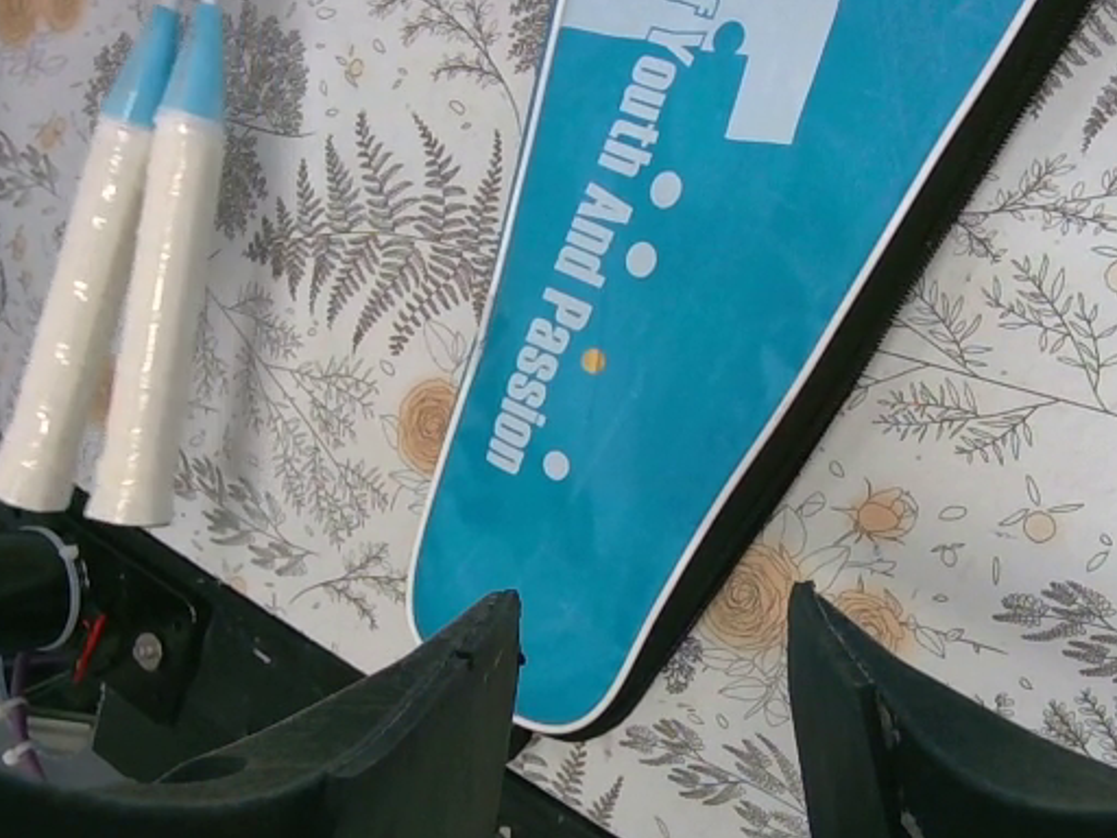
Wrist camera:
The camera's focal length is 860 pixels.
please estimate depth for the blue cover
Looks like 277 mm.
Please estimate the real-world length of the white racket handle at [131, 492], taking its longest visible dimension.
Looks like 163 mm.
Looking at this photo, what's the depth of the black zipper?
Around 239 mm.
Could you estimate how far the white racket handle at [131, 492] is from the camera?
It's about 336 mm away.
